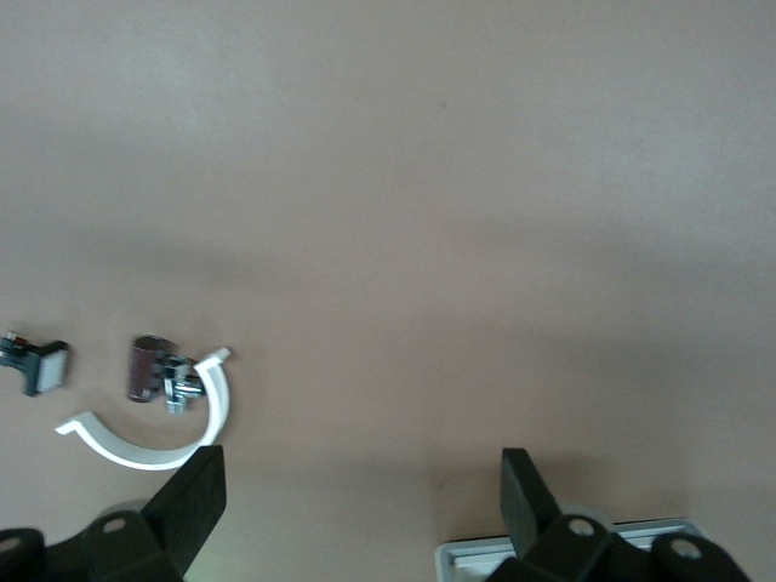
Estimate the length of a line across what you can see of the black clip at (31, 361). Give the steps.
Actual span: about 5.0 cm
Edge pixels: (26, 394), (35, 344)
Span in the image = sqrt((35 - 26)^2 + (394 - 344)^2) = 51 px
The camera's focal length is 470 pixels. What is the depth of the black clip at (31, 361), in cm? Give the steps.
Distance = focal length * actual span / span in the image = 470 * 5.0 / 51 = 46.1 cm
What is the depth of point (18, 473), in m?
0.518
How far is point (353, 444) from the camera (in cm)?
49.7
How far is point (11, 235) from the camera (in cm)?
43.8
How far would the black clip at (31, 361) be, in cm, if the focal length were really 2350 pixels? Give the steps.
Distance = focal length * actual span / span in the image = 2350 * 5.0 / 51 = 230.4 cm
